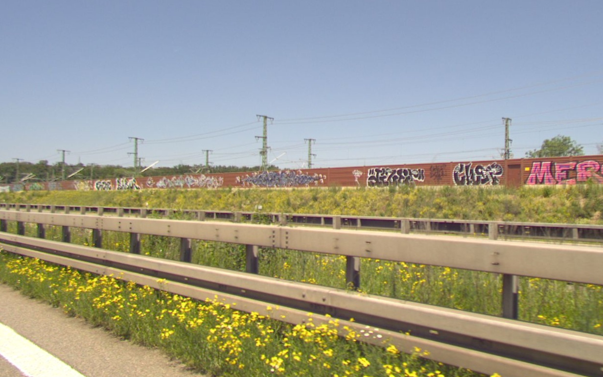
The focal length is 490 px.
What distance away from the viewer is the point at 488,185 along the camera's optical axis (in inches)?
1506

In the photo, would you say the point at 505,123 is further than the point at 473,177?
Yes

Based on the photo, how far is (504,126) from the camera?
71.2 meters

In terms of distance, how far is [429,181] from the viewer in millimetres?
42630

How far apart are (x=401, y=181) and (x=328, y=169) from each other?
963 cm

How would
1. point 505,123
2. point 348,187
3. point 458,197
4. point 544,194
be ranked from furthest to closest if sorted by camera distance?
point 505,123 > point 348,187 > point 458,197 > point 544,194

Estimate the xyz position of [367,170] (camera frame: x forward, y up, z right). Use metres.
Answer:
(48.04, 1.79, 6.60)

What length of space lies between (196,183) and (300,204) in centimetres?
2761

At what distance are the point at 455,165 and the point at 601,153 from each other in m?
11.7

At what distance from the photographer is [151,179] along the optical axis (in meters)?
81.8

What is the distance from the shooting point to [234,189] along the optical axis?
6492 cm

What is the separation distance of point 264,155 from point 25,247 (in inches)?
2624

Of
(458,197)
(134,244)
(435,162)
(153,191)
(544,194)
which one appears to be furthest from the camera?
(153,191)

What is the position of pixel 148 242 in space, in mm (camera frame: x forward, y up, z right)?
(8650, -886, -2571)

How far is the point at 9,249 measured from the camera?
9583mm

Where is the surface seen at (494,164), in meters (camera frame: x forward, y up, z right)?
(38.03, 1.85, 15.63)

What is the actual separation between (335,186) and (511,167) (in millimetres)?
17770

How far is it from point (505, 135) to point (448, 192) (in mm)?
38651

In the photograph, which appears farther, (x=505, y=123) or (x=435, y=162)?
(x=505, y=123)

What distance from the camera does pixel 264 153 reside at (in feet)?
248

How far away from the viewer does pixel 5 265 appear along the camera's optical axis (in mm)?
9774

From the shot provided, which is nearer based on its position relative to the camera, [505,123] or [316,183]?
[316,183]

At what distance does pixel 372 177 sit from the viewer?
47.5 m
